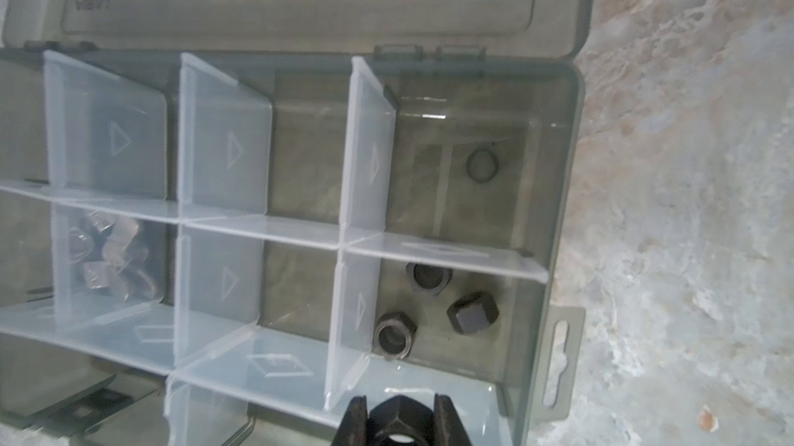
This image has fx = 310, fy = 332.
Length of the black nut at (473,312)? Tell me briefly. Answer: Best guess, 2.5 cm.
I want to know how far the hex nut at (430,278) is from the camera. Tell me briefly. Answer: 15.6 cm, roughly.
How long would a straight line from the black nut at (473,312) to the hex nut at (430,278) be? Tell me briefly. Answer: About 2.6 cm apart.
